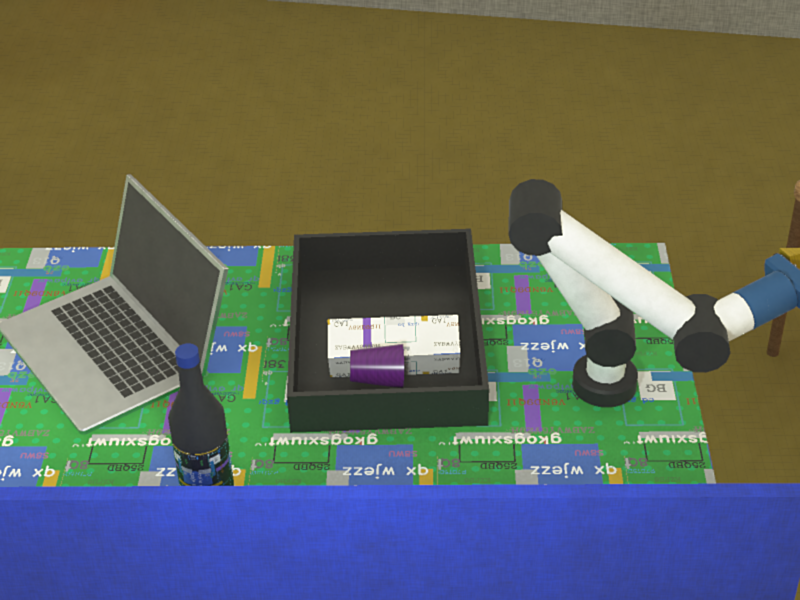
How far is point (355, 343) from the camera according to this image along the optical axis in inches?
87.43

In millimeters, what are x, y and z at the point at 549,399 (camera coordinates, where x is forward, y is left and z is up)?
(2221, -231, -153)

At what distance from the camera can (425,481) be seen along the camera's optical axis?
209.3cm

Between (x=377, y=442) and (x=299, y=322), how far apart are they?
11.66 inches

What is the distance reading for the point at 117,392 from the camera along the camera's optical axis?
2.235 m

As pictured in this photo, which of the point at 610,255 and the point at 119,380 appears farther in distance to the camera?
the point at 119,380

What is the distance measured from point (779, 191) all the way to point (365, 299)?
174.1 centimetres

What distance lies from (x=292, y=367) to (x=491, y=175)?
1.780 meters

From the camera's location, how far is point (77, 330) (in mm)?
2351

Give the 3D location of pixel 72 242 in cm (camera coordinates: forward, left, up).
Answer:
(366.2, 83.3, 14.6)

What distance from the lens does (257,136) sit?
4.027 metres

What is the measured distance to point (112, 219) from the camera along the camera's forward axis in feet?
12.254

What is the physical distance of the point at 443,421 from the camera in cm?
217.0

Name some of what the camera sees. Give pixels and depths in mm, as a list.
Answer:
- bottle (198, 427): 1910 mm
- cup (378, 365): 2149 mm

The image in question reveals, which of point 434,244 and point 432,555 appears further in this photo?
point 434,244

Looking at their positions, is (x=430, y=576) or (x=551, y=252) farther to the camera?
(x=551, y=252)

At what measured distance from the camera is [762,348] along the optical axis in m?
3.295

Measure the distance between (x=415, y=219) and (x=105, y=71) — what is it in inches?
47.51
